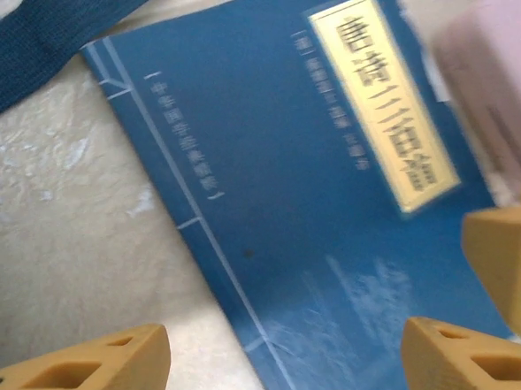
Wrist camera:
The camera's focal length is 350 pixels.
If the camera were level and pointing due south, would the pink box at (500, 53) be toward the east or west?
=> West
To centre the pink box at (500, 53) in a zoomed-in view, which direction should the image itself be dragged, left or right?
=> Left
